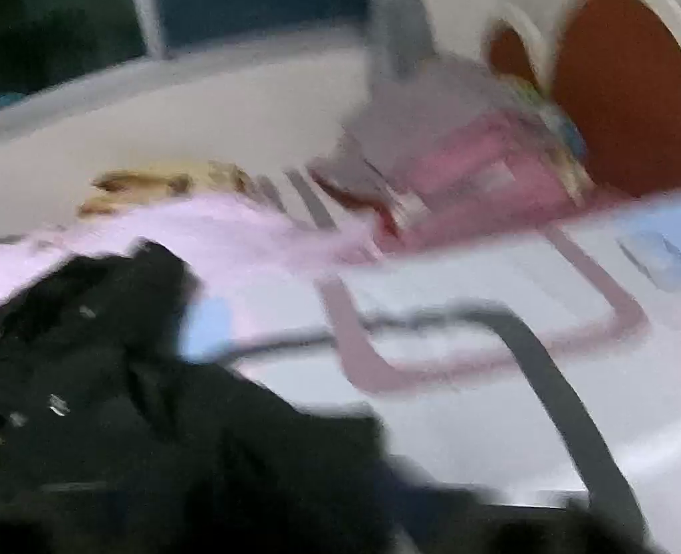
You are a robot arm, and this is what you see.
the depth at the jacket at (x=79, y=403)? Answer in centimetres. No need to be exact. Approximately 27 cm.
Find the depth of the spot at pixel (x=289, y=357). Answer in centimetres. No need to be exact. Approximately 36 cm.
How far is the spot at pixel (x=458, y=48) from me, looking through this camera? Answer in centimetres. No need to be exact. Approximately 168 cm.
Depth ordering question: the spot at pixel (x=174, y=259) in front of the spot at pixel (x=184, y=144) relative to the camera? Yes.
How much distance separates the camera from the spot at pixel (x=383, y=347)? Answer in centimetres. No need to be exact. Approximately 36 cm.
Let me check the distance from the jacket at (x=79, y=403) to the spot at pixel (x=383, y=347). Answer in centimetres. No need to be exact. Approximately 21 cm.
